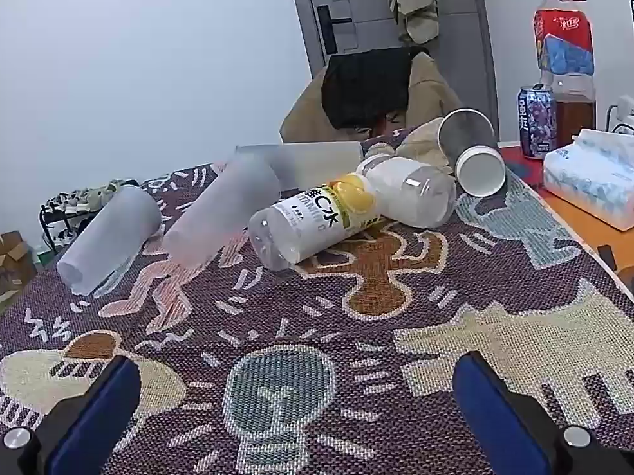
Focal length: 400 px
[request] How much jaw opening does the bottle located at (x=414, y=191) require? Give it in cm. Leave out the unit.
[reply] 6.7
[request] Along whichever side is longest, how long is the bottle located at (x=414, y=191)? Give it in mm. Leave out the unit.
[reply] 102
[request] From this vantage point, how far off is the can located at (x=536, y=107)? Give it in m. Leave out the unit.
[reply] 0.488
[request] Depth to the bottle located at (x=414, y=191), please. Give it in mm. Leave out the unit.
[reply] 384
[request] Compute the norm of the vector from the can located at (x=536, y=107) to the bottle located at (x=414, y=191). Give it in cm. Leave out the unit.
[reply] 30.4
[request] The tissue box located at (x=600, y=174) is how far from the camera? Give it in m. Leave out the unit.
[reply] 0.335
